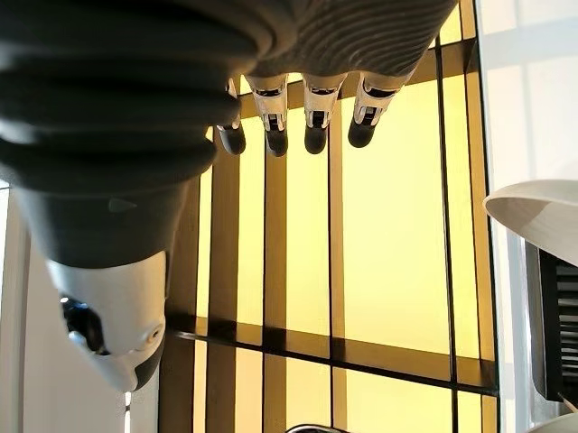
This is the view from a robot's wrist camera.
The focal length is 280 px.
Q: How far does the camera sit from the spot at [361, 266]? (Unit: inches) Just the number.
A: 34.0
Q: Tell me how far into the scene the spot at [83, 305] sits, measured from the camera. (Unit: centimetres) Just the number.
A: 7.3
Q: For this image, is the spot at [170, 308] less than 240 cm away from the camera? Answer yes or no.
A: yes
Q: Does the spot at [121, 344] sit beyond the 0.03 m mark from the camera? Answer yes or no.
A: yes
